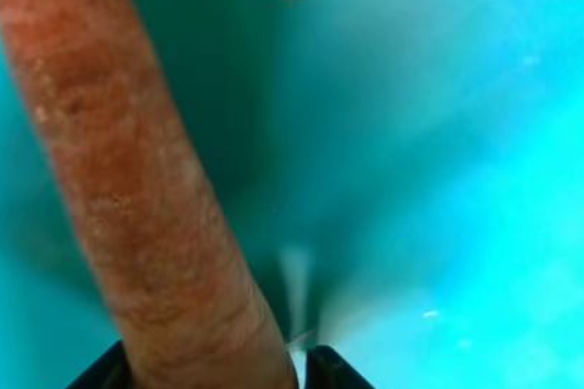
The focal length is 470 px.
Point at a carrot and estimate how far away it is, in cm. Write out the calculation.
Pixel: (213, 369)
Opposite edges: (72, 220), (201, 168)
Apparent size = √((201 - 72)² + (220 - 168)²) = 139 px
Actual size ≈ 2.3 cm
Depth = focal length · actual size / apparent size = 470 · 2.3 / 139 = 7.8 cm
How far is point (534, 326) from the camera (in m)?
0.097
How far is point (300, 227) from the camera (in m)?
0.092
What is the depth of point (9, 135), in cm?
8.6
